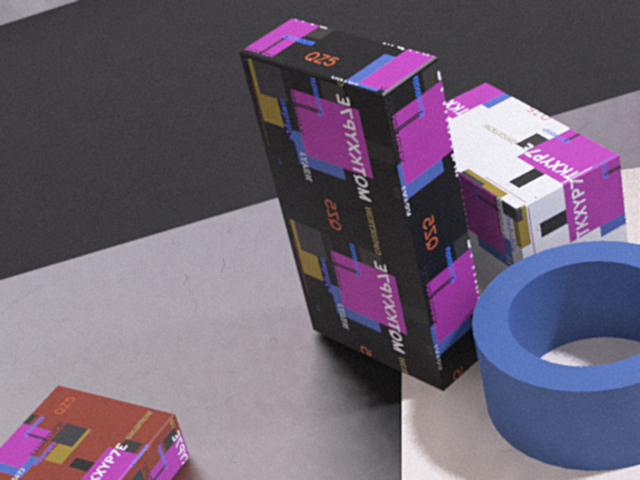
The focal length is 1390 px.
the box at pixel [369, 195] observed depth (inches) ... 25.2
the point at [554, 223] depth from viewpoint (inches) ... 27.1
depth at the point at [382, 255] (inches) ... 25.9
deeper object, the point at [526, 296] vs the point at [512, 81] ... point at [512, 81]
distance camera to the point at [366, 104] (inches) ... 23.7
